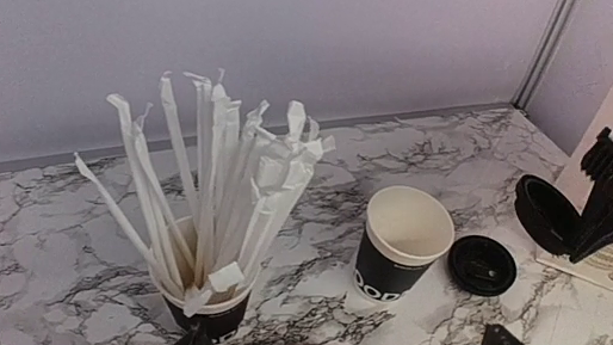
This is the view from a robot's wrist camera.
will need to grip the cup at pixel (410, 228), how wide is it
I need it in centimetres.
7.5 cm
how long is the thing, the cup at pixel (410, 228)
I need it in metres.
0.117 m
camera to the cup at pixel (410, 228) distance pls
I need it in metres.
0.381 m
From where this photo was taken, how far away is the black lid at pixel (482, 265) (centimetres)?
46.4 cm
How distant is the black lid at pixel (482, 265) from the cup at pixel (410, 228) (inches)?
6.0 in
